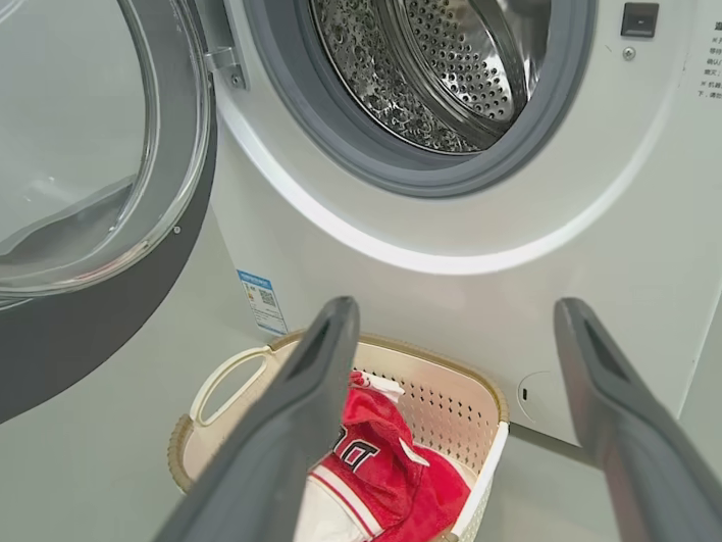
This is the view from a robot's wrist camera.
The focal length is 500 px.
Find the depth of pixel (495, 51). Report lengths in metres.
Roughly 0.706 m
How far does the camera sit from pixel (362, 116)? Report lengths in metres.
Roughly 0.561 m
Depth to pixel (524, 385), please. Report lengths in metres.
Roughly 0.521 m
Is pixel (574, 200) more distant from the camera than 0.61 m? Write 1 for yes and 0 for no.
0
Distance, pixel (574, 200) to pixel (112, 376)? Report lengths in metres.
Roughly 0.697 m
